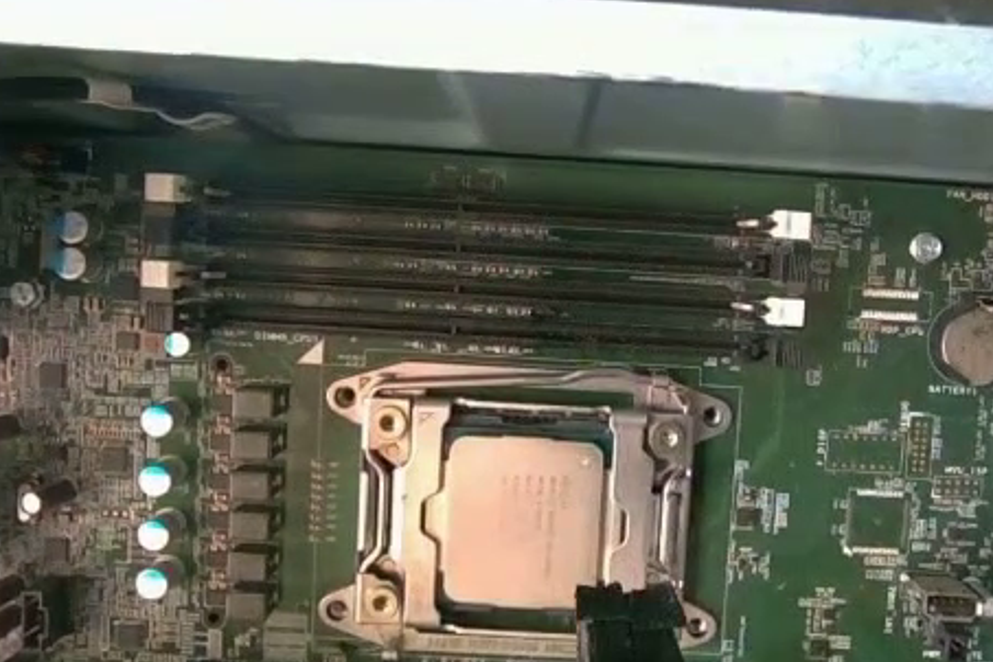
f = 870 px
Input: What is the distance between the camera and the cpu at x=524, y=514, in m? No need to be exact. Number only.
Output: 0.22
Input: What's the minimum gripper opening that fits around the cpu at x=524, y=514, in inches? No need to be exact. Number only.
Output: 2
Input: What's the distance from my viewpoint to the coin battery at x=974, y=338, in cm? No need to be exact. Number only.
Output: 22
